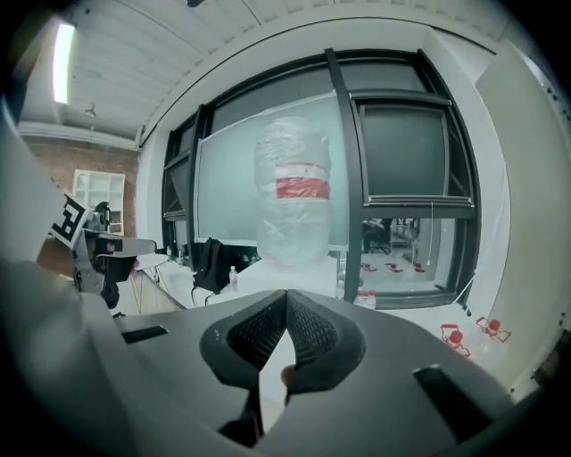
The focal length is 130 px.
measured distance the spot at (310, 340) to the spot at (207, 314) (m): 0.07
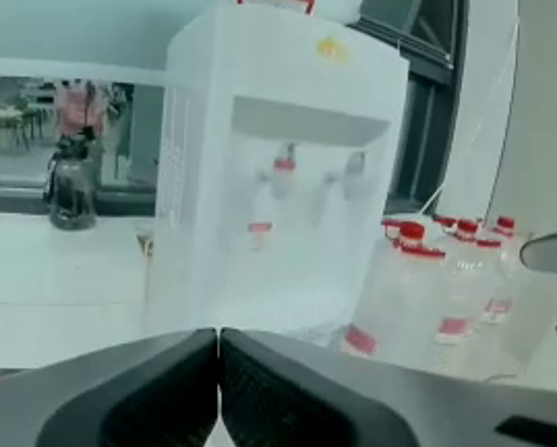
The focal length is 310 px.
measured distance the spot at (286, 166) to the spot at (411, 152) (m): 1.34
